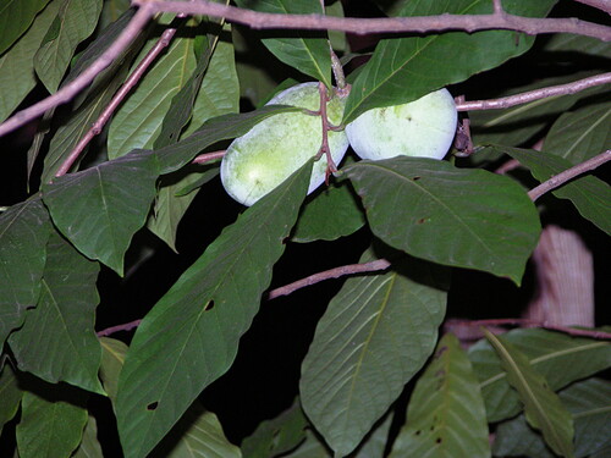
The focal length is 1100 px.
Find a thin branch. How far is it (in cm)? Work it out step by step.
Pixel: (117, 99)
Opposite edges: (58, 176), (174, 28)
Size in the image = √((174 − 58)² + (176 − 28)²) = 188 px
Actual size ≈ 14.7 cm
Distance = focal length × actual size / size in the image = 1100 × 14.7 / 188 = 86.0 cm
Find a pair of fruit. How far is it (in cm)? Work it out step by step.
Pixel: (307, 137)
Opposite edges: (221, 164), (456, 115)
Size in the image = √((456 − 221)² + (164 − 115)²) = 240 px
Actual size ≈ 15.5 cm
Distance = focal length × actual size / size in the image = 1100 × 15.5 / 240 = 71.0 cm
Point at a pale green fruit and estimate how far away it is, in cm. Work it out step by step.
Pixel: (282, 145)
Opposite edges: (226, 191), (342, 99)
Size in the image = √((342 − 226)² + (191 − 99)²) = 148 px
Actual size ≈ 9.6 cm
Distance = focal length × actual size / size in the image = 1100 × 9.6 / 148 = 71.4 cm
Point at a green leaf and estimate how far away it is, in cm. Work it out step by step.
Pixel: (449, 213)
Opposite edges: (343, 169), (534, 242)
Size in the image = √((534 − 343)² + (242 − 169)²) = 204 px
Actual size ≈ 11.6 cm
Distance = focal length × actual size / size in the image = 1100 × 11.6 / 204 = 62.5 cm
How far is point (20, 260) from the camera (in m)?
0.73
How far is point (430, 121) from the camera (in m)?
0.69
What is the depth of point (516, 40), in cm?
65.9
